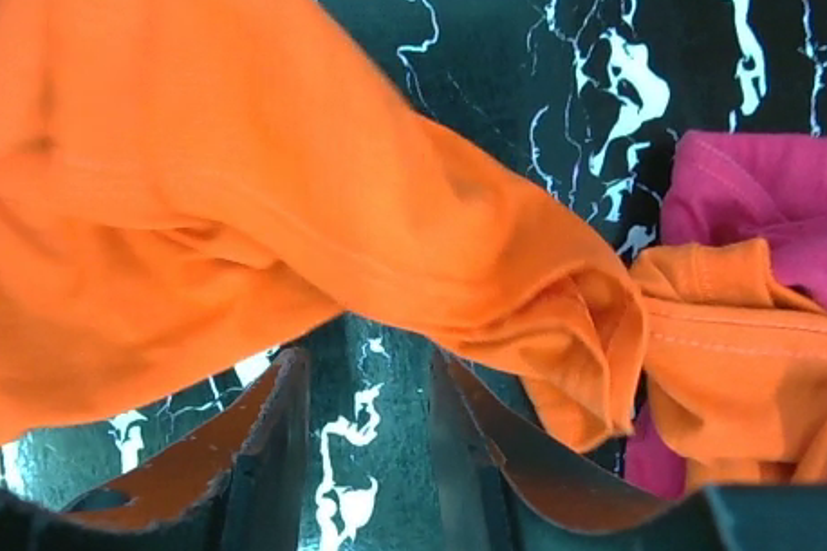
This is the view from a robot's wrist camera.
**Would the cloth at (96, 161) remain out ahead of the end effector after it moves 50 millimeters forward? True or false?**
true

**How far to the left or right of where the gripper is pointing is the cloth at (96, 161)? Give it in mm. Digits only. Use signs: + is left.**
+88

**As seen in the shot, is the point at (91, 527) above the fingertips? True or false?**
false

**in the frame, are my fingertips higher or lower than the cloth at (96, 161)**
lower

